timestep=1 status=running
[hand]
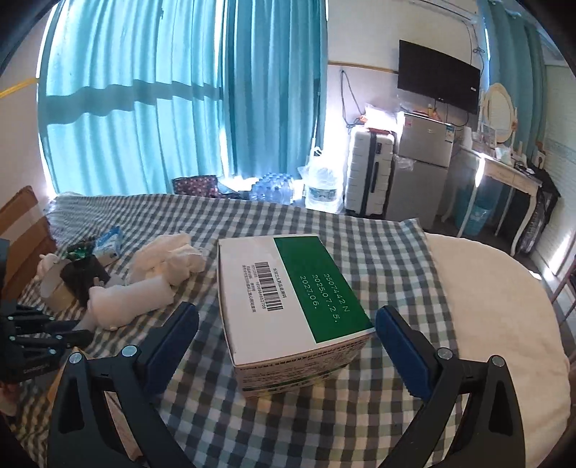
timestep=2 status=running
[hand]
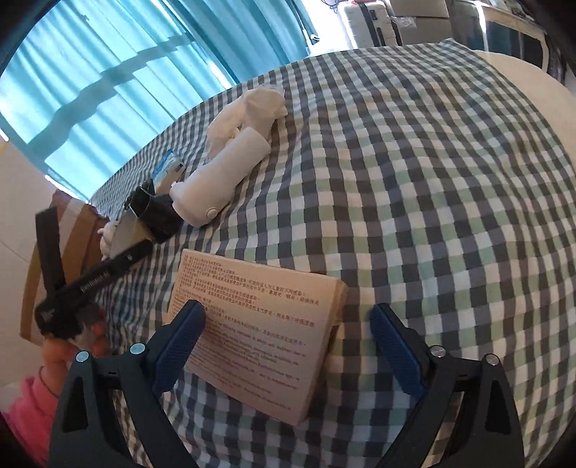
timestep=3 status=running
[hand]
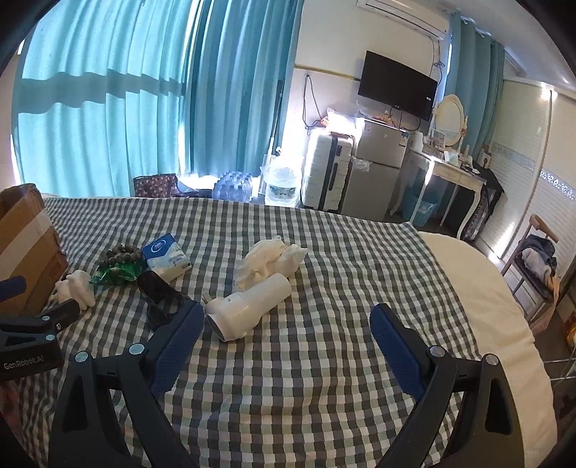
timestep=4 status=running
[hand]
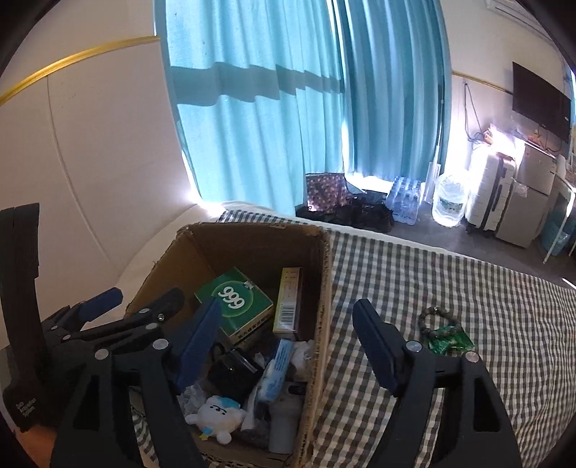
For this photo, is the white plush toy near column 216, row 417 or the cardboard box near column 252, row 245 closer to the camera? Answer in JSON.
{"estimate": "white plush toy"}
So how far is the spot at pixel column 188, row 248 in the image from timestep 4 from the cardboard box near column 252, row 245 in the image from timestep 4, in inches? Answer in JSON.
{"estimate_in": 4.2}
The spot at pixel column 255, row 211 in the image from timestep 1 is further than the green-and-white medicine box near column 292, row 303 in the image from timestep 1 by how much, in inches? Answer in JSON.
{"estimate_in": 8.1}
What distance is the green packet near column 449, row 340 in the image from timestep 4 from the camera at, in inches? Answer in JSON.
{"estimate_in": 9.3}
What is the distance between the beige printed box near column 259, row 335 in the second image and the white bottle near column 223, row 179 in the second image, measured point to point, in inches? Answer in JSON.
{"estimate_in": 4.9}
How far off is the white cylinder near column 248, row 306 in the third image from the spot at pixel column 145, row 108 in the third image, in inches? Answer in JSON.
{"estimate_in": 62.9}
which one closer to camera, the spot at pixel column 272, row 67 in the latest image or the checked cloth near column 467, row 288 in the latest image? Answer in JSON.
{"estimate": "checked cloth near column 467, row 288 in the latest image"}
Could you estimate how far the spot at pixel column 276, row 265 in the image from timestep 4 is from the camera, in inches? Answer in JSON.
{"estimate_in": 12.6}
